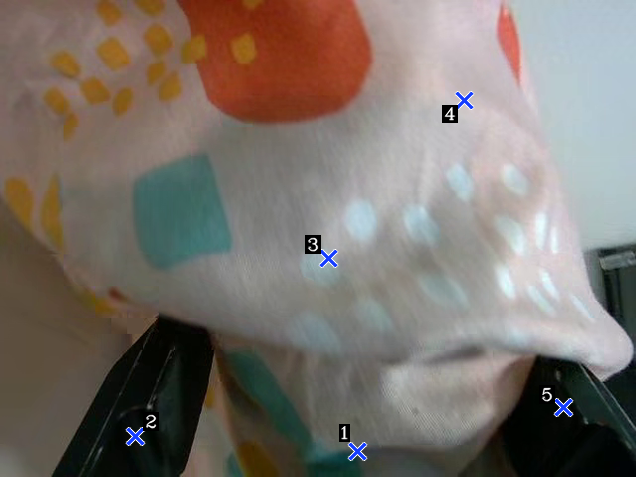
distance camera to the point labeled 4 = 6.9 cm.
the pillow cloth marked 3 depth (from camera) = 6.2 cm.
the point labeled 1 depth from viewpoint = 7.6 cm.
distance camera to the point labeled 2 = 6.8 cm.
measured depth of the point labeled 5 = 6.9 cm.
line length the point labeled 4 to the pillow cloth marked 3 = 3.6 cm.
